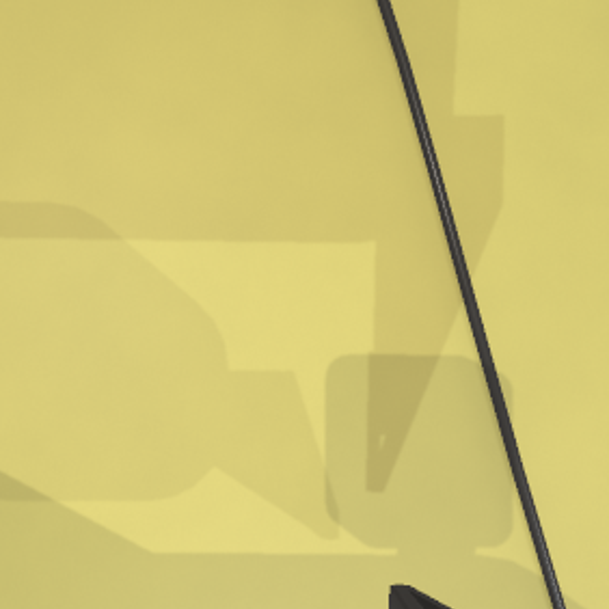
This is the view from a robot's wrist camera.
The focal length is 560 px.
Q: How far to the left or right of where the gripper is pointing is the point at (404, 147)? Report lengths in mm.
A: 65 millimeters to the right
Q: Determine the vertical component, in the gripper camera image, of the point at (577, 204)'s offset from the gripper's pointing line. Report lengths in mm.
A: 96 millimeters up
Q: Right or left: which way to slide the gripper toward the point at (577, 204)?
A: right
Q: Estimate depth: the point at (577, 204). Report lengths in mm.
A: 154 millimeters
